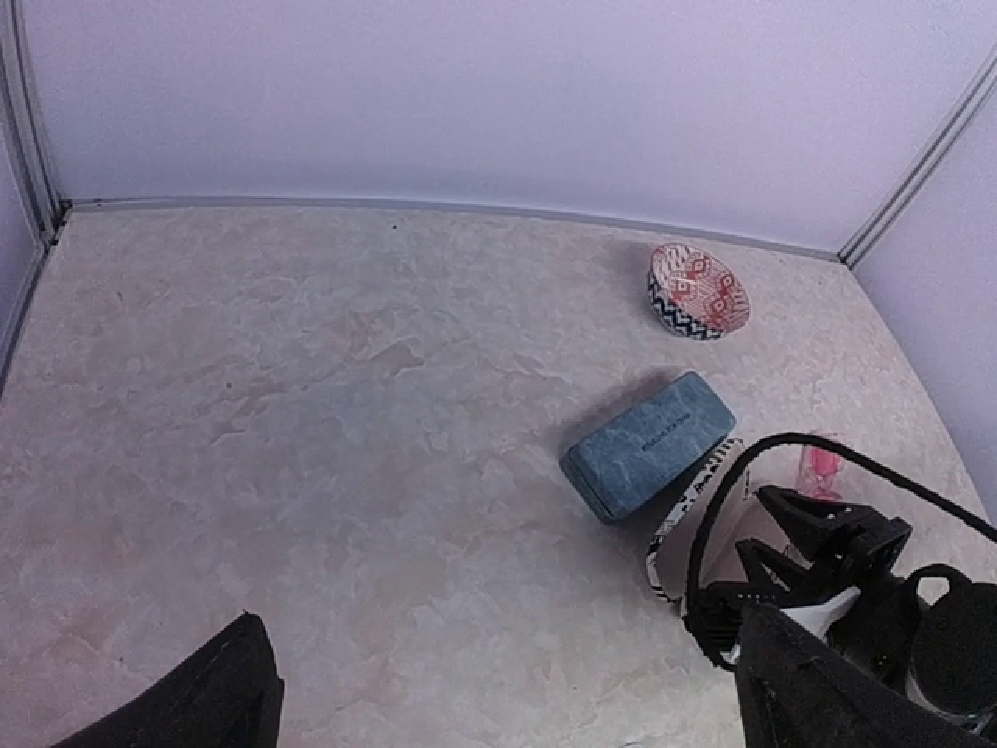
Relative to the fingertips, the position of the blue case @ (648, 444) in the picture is higher.
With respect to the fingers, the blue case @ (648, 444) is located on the right.
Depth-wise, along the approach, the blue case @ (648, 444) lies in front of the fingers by 11.2 inches.
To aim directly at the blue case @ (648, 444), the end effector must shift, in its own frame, down.
